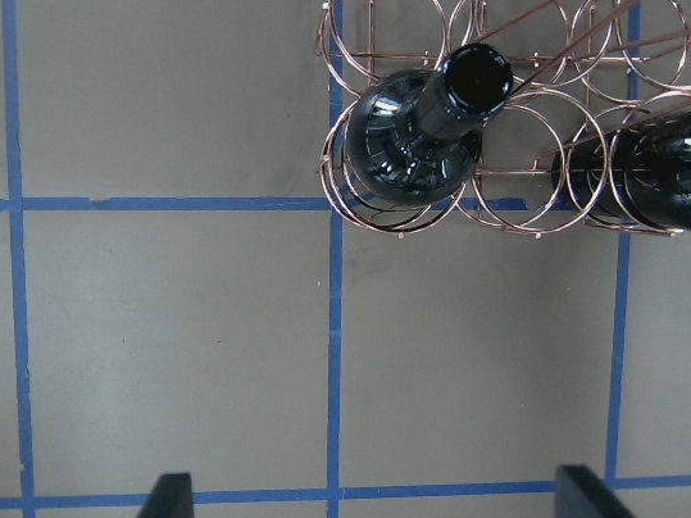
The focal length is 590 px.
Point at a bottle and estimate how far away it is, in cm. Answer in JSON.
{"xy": [416, 125], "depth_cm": 26.7}
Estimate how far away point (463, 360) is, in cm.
48.4
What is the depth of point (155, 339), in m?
0.47
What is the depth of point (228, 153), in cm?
45.4
